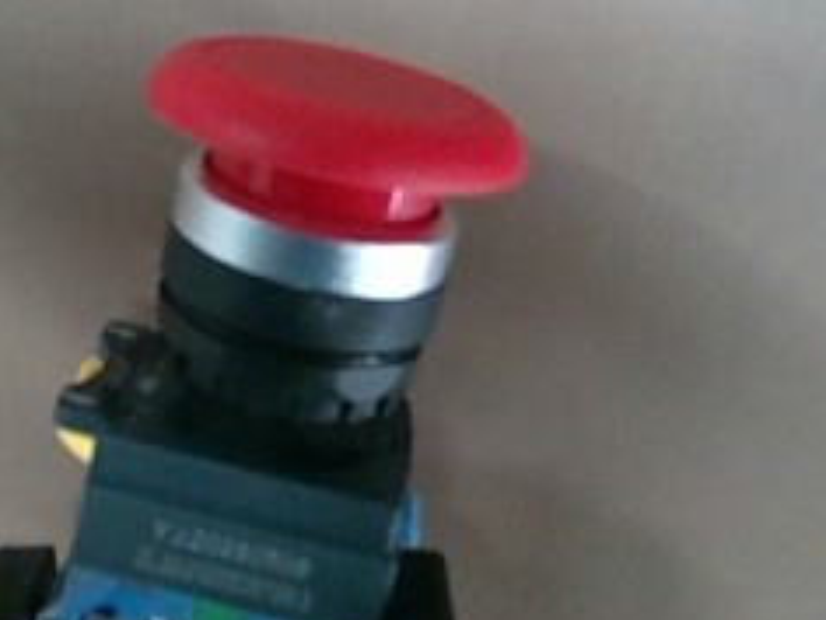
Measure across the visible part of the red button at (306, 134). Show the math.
Physical size ≈ 3.6 cm
Edges: (148, 95), (508, 185)
Size in the image = √((508 - 148)² + (185 - 95)²) = 371 px
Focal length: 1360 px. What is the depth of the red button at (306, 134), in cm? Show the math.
Distance from the camera = focal length × physical size / size in the image = 1360 × 3.6 / 371 = 13.2 cm
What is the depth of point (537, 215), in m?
0.173
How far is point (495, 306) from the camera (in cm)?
17.5
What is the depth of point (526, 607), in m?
0.180
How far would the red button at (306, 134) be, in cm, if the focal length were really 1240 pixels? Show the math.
Distance from the camera = focal length × physical size / size in the image = 1240 × 3.6 / 371 = 12.0 cm
